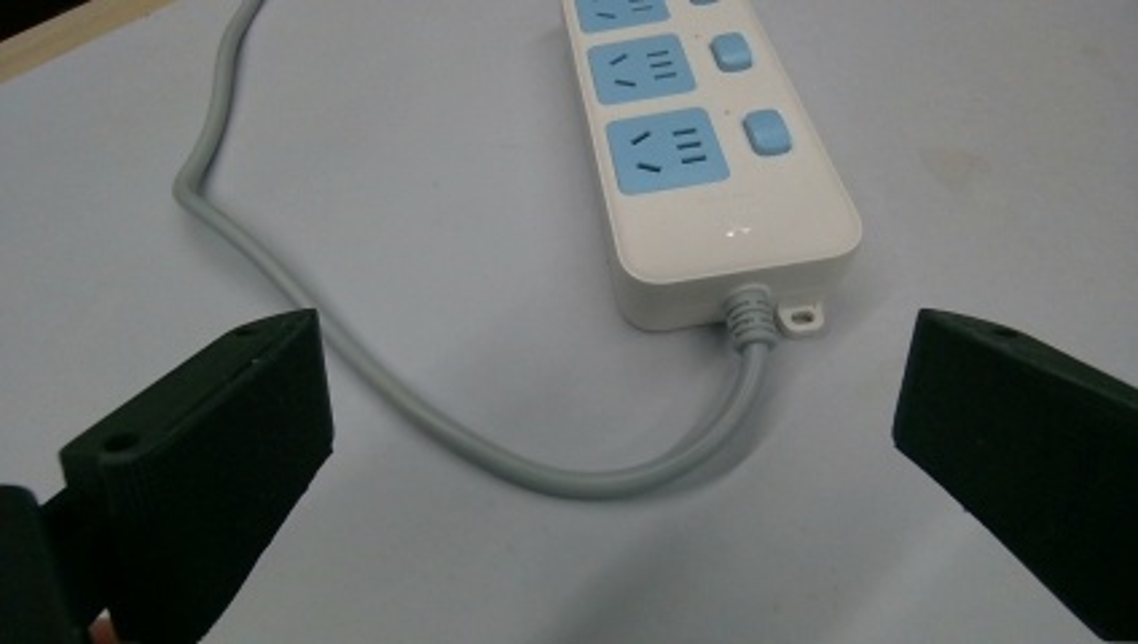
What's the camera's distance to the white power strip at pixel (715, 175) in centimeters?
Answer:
18
